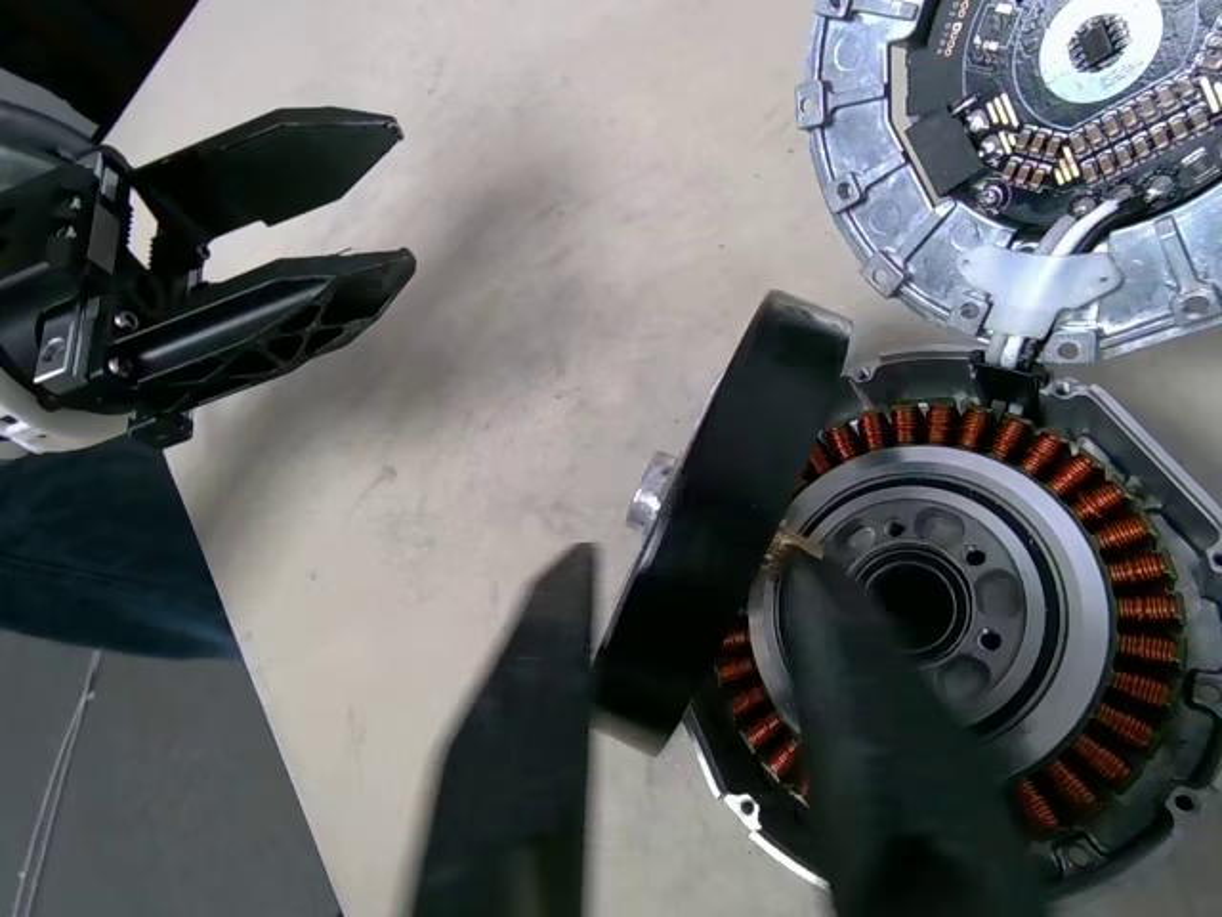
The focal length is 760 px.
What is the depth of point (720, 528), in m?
0.086
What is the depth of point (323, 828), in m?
0.198
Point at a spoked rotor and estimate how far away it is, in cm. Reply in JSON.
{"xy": [715, 505], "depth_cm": 8.6}
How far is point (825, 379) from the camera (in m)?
0.092
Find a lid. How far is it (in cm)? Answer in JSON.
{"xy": [1030, 174], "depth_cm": 11.2}
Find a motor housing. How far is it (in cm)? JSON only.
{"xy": [955, 633], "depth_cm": 11.5}
